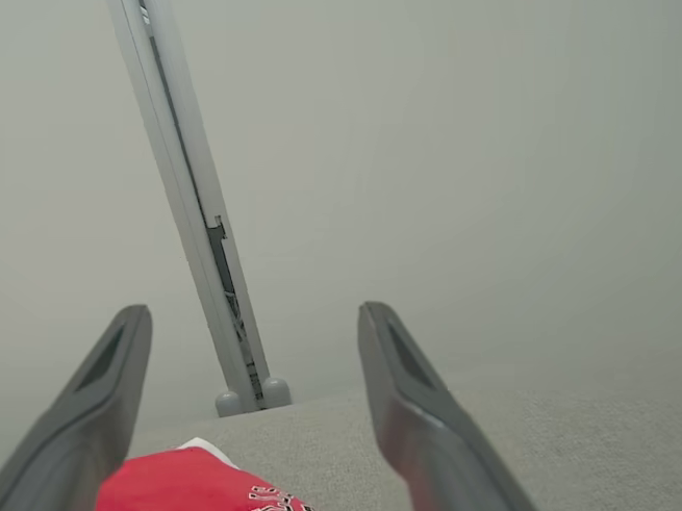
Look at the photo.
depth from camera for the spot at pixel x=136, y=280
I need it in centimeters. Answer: I'd say 66.9cm.
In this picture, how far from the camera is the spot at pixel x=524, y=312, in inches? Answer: Approximately 29.1in.
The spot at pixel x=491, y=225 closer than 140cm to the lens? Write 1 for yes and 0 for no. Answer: 1
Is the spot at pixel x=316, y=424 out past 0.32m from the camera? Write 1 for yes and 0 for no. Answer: 1
